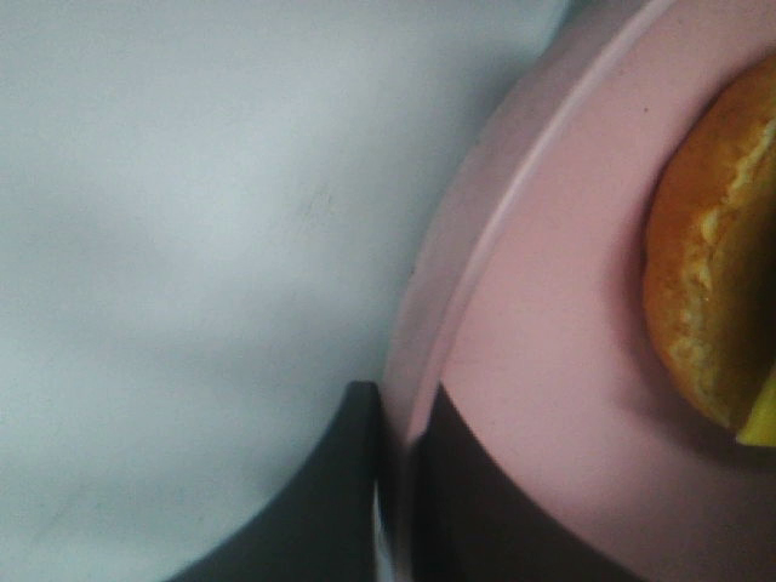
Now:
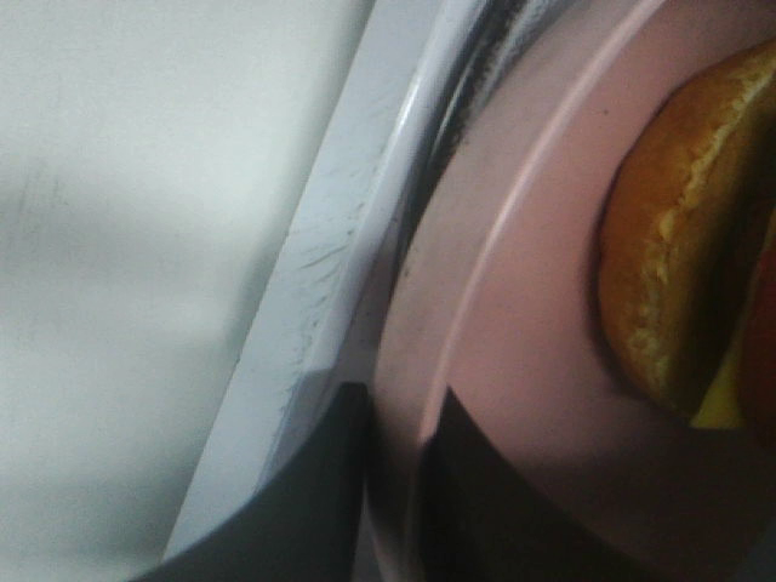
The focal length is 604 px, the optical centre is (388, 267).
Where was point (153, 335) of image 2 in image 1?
[359, 296]
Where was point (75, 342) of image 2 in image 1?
[317, 292]
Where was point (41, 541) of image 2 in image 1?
[265, 430]
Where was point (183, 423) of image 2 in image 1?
[363, 364]
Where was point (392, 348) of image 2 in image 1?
moved
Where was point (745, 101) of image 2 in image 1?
out of view
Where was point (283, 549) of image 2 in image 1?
on the gripper
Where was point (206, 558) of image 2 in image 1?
on the gripper
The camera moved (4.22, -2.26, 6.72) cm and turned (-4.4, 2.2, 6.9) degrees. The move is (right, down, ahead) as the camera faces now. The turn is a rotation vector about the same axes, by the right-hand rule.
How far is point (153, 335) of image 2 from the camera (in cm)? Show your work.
Match in image 1: (359, 296)
Lens distortion: small
With the camera's turn undone = (359, 296) rotated by (4.4, -2.2, -6.9) degrees = (337, 254)
Shift in x = 337 − 153 = 184 px
Pixels from centre = 337 − 388 = -51 px
Depth = (focal length × move right − pixels from centre × move ahead) / shift = (604 × 4.22 − (-51) × 6.72) / 184 = (2548.88 − (-342.72)) / 184 = 2891.6 / 184 = 15.7 cm
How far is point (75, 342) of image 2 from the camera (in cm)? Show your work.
Match in image 1: (317, 292)
Lens distortion: small
With the camera's turn undone = (317, 292) rotated by (4.4, -2.2, -6.9) degrees = (294, 255)
Shift in x = 294 − 75 = 219 px
Pixels from centre = 294 − 388 = -94 px
Depth = (focal length × move right − pixels from centre × move ahead) / shift = (604 × 4.22 − (-94) × 6.72) / 219 = (2548.88 − (-631.68)) / 219 = 3180.56 / 219 = 14.5 cm
